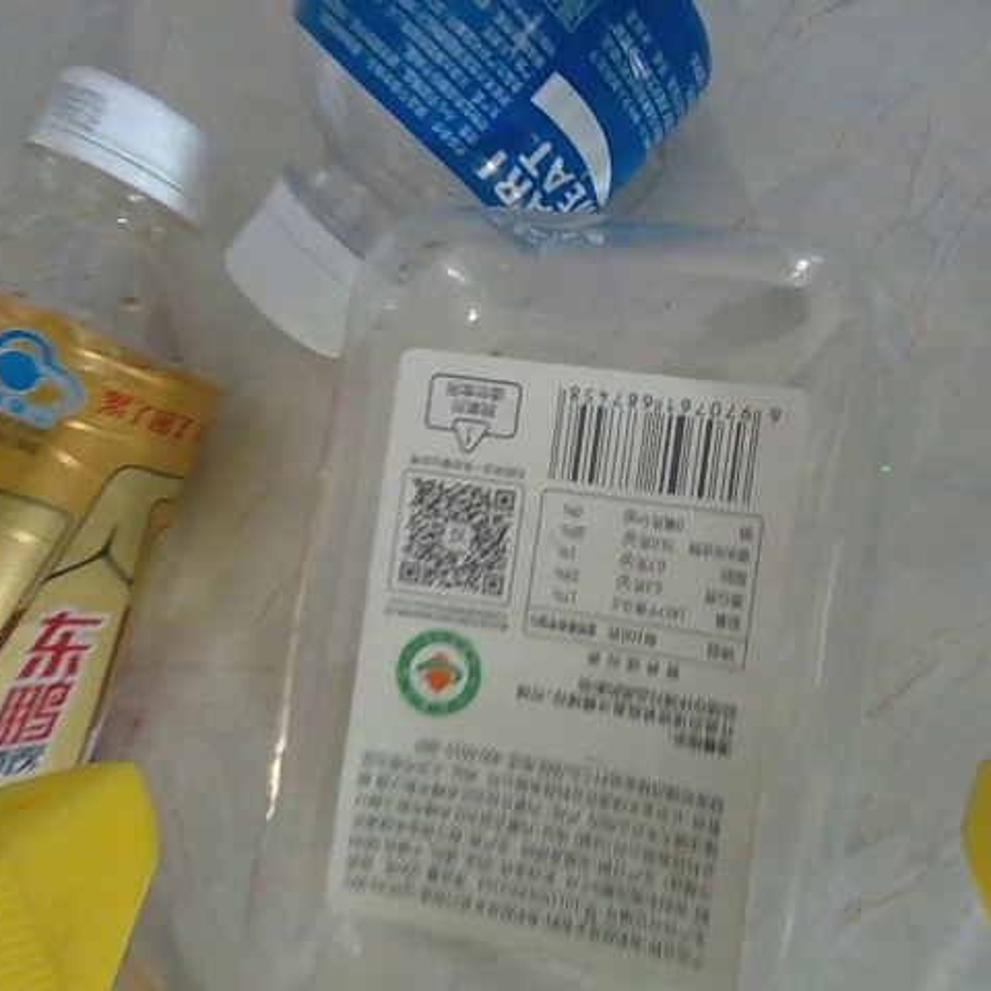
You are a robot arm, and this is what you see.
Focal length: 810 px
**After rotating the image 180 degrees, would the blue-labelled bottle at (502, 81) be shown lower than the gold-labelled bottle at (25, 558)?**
yes

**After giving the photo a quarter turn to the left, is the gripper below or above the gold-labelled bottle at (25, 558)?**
above

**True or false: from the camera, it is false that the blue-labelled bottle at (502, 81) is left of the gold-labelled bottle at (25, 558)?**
true

